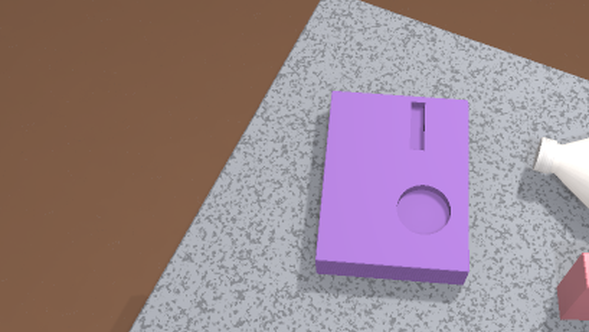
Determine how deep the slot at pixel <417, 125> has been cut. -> 0.9 centimetres.
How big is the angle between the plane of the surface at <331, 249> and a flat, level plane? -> 0°.
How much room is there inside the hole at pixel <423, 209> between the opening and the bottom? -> 1.0 centimetres.
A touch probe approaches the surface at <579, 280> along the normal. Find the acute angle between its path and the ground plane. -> 1°.
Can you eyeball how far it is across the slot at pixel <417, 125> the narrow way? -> 1.2 centimetres.
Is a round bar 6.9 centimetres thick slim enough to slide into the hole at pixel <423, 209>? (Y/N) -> N.
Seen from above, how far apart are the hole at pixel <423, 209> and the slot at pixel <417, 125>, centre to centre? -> 8.1 centimetres.
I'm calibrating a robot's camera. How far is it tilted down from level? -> 63°.
